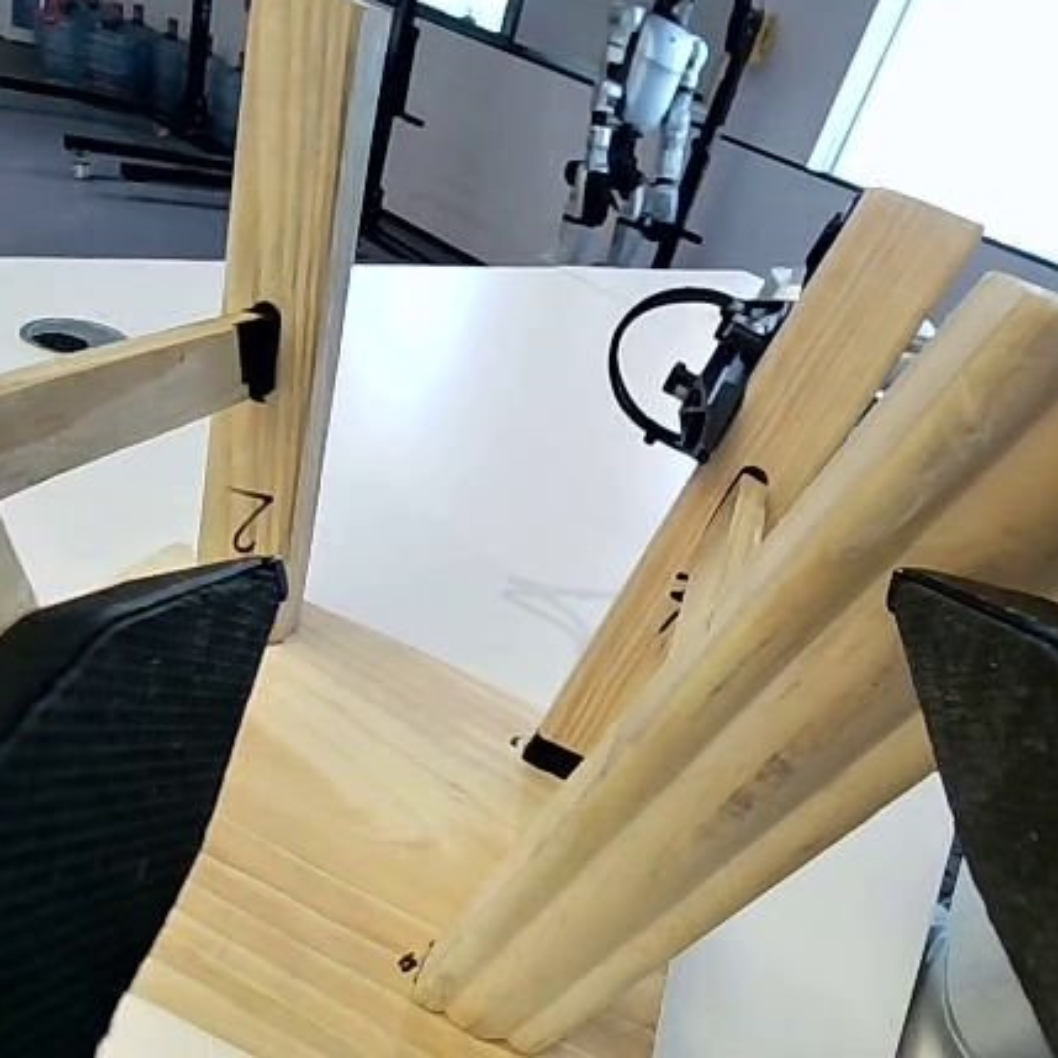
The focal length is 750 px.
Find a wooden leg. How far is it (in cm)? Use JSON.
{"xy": [314, 72], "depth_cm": 21.0}
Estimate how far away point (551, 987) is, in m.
0.185
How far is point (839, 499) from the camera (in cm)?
10.0
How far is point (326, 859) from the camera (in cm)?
24.3
